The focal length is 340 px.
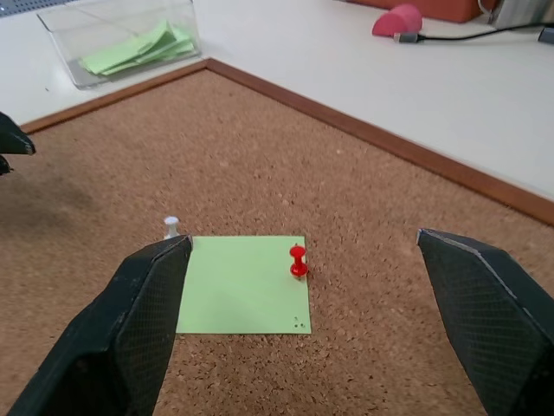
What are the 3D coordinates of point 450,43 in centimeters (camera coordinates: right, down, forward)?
(19.9, -18.4, 37.9)

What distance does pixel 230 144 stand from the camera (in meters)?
0.234

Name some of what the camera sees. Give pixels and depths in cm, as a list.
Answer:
- red pushpin [298, 261]: 15.4 cm

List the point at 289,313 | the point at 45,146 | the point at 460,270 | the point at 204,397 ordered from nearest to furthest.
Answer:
the point at 460,270 → the point at 204,397 → the point at 289,313 → the point at 45,146

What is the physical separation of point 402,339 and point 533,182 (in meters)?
0.151

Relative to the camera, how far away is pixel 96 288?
0.155 m

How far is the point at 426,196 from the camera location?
18.8 cm

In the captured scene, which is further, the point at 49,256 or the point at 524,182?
the point at 524,182

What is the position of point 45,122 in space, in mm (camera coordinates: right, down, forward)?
(-181, -68, 268)

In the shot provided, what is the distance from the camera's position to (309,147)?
8.93 inches

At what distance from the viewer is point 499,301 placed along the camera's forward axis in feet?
0.217

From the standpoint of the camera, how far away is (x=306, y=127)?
0.244 m

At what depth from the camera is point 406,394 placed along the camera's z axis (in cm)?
11.8

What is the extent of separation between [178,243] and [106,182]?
5.67 inches

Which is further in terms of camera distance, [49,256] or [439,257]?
[49,256]

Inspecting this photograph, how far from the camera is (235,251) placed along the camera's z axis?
16.7cm

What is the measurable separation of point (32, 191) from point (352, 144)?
0.205 meters

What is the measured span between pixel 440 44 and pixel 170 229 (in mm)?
372
